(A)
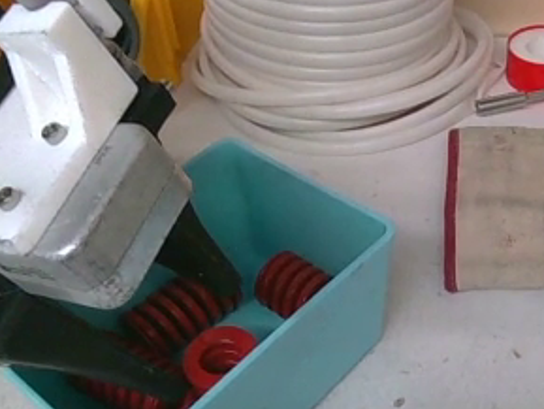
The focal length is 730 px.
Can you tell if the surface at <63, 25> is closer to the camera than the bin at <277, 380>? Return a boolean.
true
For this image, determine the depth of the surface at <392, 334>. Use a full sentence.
In camera coordinates, the surface at <392, 334> has a depth of 34.6 centimetres.
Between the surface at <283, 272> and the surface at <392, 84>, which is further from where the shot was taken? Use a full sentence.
Seen from the camera, of the surface at <392, 84> and the surface at <283, 272> the further one is the surface at <392, 84>.
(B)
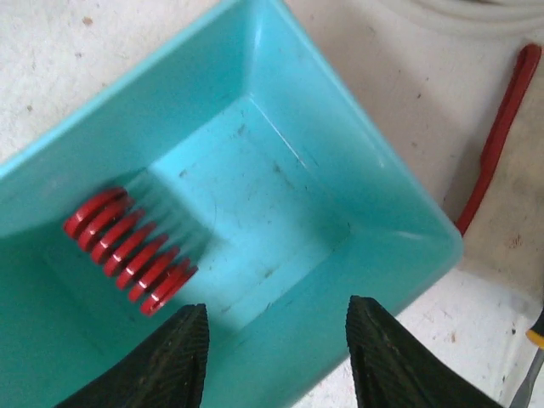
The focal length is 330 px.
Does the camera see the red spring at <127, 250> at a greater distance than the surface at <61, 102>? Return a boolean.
false
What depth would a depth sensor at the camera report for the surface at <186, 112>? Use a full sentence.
In this image, the depth of the surface at <186, 112> is roughly 13.7 centimetres.
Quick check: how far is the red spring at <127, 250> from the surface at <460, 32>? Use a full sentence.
The 3D distance between the red spring at <127, 250> and the surface at <460, 32> comes to 20.2 centimetres.
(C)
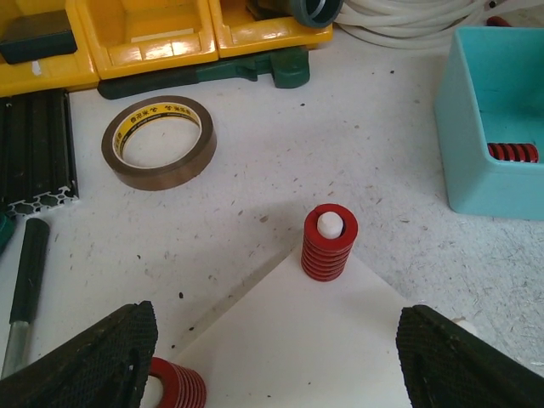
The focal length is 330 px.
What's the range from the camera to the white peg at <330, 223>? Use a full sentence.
From the viewpoint of this photo, the white peg at <330, 223> is 17.9 centimetres away.
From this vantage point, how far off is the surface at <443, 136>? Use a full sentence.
In camera coordinates, the surface at <443, 136> has a depth of 28.6 centimetres.
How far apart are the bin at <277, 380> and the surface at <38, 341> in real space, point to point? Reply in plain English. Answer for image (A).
Straight-line distance, the bin at <277, 380> to the surface at <38, 341>: 9.2 centimetres.
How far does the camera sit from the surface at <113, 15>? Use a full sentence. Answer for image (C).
The surface at <113, 15> sits 38.2 centimetres from the camera.
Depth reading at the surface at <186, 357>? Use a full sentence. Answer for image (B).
The distance between the camera and the surface at <186, 357> comes out to 7.4 centimetres.
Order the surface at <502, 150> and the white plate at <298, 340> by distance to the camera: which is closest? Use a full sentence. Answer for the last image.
Of the surface at <502, 150> and the white plate at <298, 340>, the lower depth value goes to the white plate at <298, 340>.
